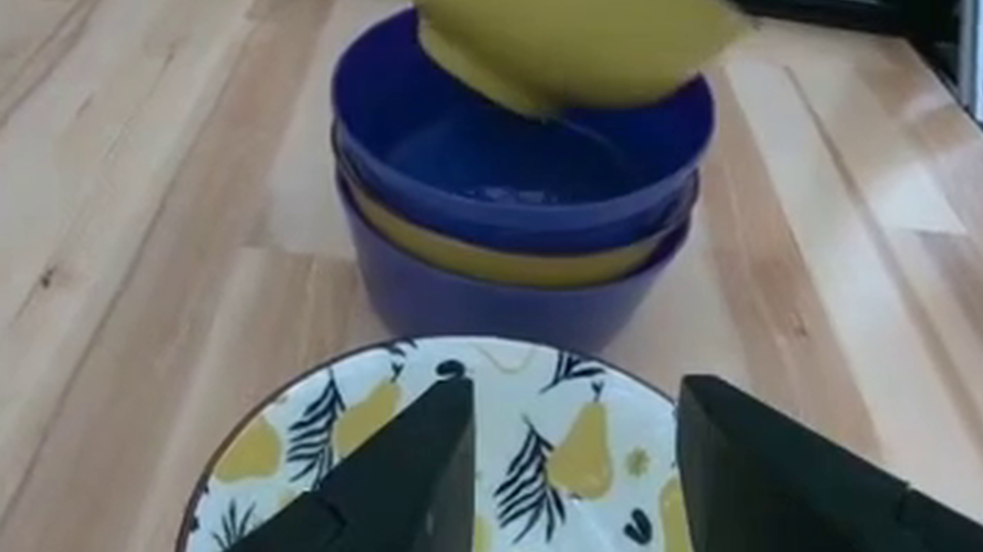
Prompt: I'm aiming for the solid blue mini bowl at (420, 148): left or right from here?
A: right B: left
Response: B

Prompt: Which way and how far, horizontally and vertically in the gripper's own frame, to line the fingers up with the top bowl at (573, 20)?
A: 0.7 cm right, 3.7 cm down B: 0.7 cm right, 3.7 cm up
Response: B

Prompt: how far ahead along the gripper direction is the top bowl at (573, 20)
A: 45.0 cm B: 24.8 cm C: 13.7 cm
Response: C

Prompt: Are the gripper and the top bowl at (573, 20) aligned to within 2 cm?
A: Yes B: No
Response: B

